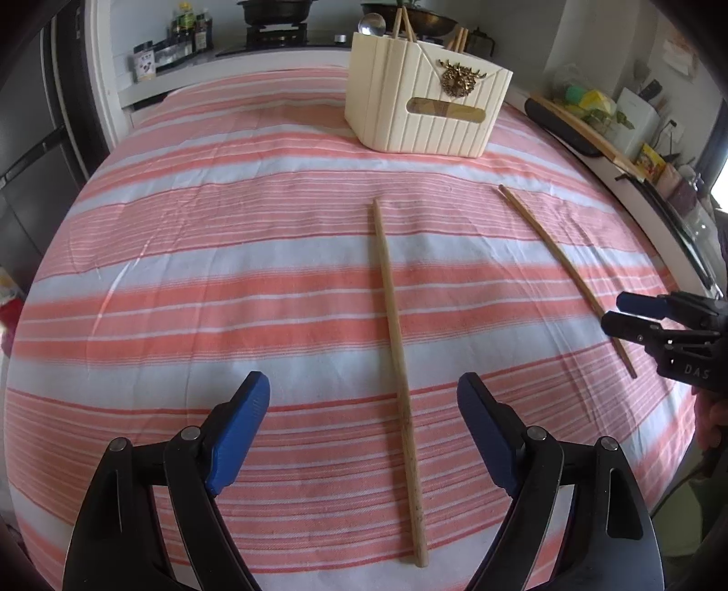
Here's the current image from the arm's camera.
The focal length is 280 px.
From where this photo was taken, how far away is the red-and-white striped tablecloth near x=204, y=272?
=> Around 15.8 cm.
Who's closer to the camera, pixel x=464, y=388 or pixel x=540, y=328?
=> Pixel x=464, y=388 sits closer.
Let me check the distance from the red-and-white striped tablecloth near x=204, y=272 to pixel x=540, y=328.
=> The distance is about 22.6 cm.
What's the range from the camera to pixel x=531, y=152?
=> It's about 35.1 cm away.
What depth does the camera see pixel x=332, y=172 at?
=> Somewhere near 23.0 cm.
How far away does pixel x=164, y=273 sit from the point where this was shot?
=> 15.4 cm or so.
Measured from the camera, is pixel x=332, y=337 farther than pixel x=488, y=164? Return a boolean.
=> False
